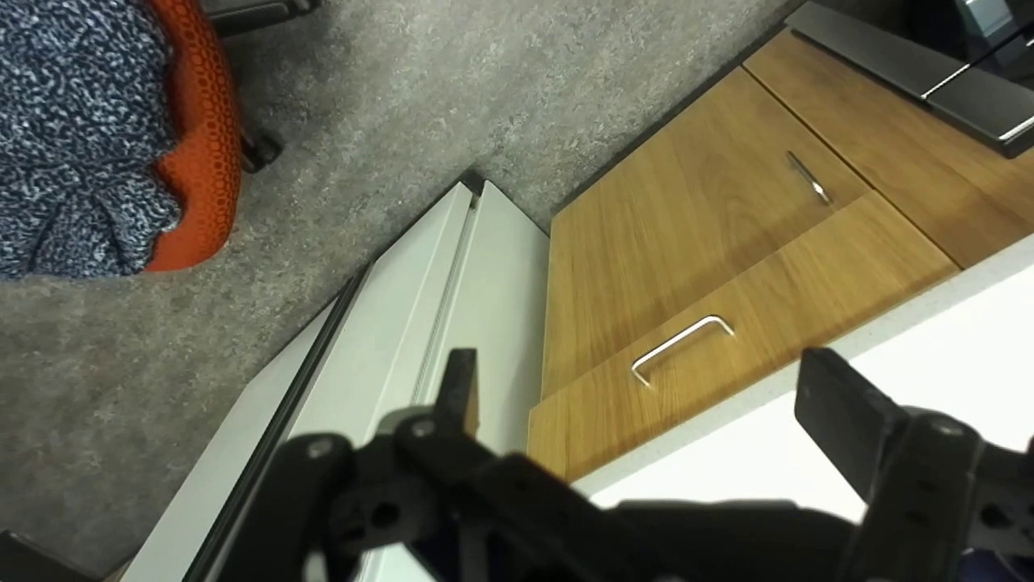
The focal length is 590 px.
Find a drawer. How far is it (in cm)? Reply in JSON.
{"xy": [863, 261], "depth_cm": 51.2}
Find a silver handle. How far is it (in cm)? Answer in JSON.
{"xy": [680, 336], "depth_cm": 62.7}
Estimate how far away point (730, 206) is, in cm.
75.9
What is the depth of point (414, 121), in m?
1.277
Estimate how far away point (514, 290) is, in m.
1.058
